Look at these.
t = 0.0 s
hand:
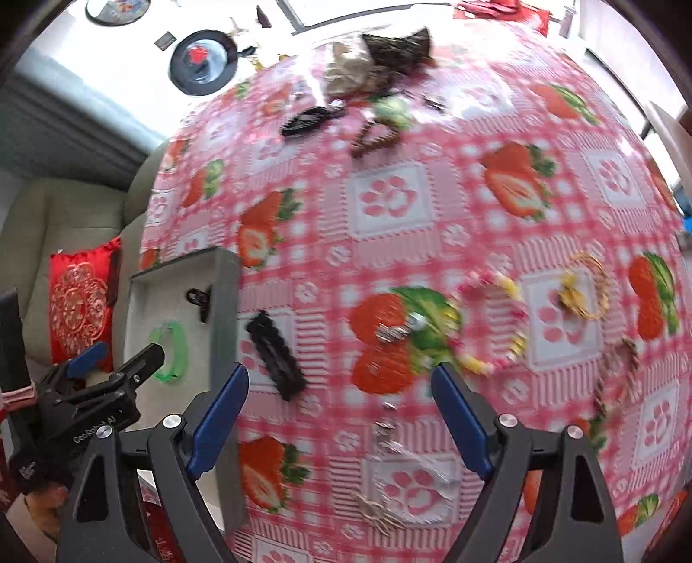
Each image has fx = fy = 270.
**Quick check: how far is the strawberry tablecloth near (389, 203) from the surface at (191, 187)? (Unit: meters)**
0.32

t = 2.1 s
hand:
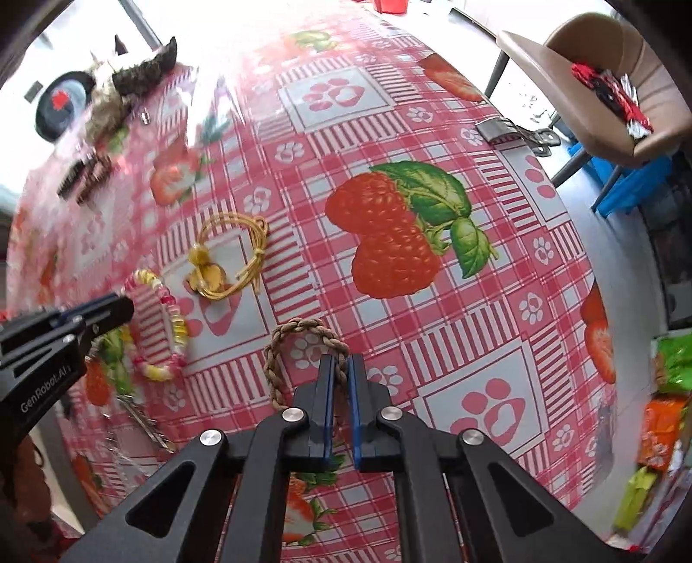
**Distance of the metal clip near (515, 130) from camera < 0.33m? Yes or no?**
yes

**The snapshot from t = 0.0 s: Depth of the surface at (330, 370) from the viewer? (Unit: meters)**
0.20

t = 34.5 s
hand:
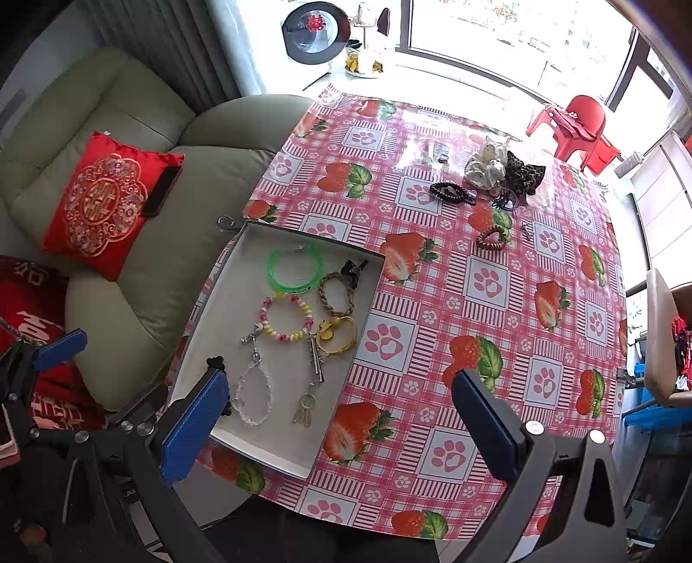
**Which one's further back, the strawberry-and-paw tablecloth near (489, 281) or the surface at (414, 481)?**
strawberry-and-paw tablecloth near (489, 281)

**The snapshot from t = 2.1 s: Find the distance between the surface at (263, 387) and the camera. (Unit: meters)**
0.13

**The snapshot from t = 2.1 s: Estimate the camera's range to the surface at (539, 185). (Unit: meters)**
0.14

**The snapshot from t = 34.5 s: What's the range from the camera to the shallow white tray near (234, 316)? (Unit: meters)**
0.35

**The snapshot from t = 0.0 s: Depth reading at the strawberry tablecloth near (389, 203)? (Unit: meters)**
0.22

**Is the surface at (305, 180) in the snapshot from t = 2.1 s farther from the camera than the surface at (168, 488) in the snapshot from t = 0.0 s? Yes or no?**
yes

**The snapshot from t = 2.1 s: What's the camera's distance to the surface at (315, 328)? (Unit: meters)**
0.13

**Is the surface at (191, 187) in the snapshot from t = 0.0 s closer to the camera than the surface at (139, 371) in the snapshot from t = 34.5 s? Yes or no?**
yes

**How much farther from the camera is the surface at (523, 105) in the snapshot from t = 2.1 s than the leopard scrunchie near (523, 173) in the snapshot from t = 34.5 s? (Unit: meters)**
0.38

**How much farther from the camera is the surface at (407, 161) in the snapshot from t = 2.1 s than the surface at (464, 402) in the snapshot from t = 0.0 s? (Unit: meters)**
0.06

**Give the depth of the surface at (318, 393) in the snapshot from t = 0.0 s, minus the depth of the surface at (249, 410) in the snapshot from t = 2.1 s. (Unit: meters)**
0.07

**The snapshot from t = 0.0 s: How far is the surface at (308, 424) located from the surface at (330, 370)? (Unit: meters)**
0.05

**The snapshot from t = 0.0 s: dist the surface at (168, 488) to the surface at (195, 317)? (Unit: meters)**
0.25

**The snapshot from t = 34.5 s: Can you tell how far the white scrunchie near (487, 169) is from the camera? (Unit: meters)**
0.37

